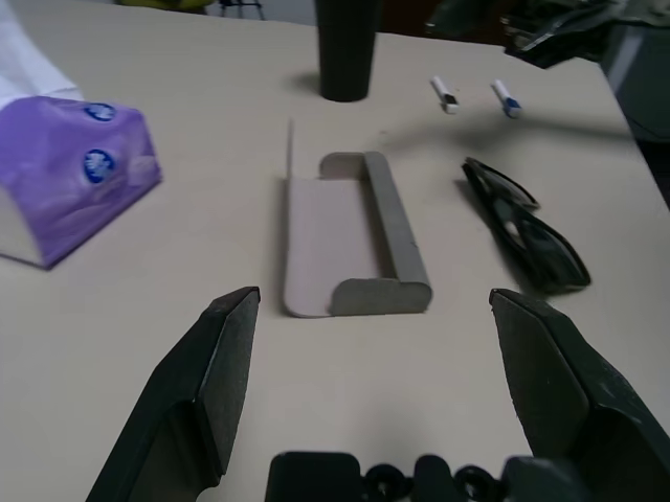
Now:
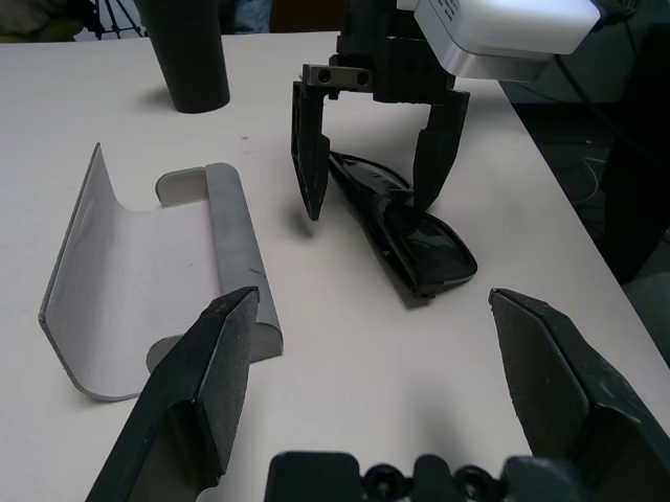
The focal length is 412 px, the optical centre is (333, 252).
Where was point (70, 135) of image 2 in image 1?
[234, 104]
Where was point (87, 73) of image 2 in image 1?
[239, 49]
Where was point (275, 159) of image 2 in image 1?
[413, 155]
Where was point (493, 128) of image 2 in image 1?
[615, 161]
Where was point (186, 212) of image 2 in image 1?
[341, 187]
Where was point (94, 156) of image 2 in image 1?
[288, 130]
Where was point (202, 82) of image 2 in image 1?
[352, 76]
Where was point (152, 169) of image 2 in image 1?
[307, 146]
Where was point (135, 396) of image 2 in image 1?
[314, 318]
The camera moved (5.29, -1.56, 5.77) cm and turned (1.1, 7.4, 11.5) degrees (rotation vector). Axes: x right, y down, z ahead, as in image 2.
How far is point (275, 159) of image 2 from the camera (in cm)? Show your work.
Match in image 1: (413, 155)
Lens distortion: small
Without the rotation = (413, 155) rotated by (-1.1, -7.4, -11.5) degrees = (339, 156)
Shift in x = 339 − 275 = 64 px
Pixels from centre = 339 − 333 = 6 px
Depth = (focal length × move right − pixels from centre × move ahead) / shift = (412 × 5.29 − 6 × 5.77) / 64 = (2179.48 − 34.62) / 64 = 2144.86 / 64 = 33.5 cm
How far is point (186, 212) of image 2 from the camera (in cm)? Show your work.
Match in image 1: (341, 187)
Lens distortion: small
Without the rotation = (341, 187) rotated by (-1.1, -7.4, -11.5) degrees = (276, 200)
Shift in x = 276 − 186 = 90 px
Pixels from centre = 276 − 333 = -57 px
Depth = (focal length × move right − pixels from centre × move ahead) / shift = (412 × 5.29 − (-57) × 5.77) / 90 = (2179.48 − (-328.89)) / 90 = 2508.37 / 90 = 27.9 cm
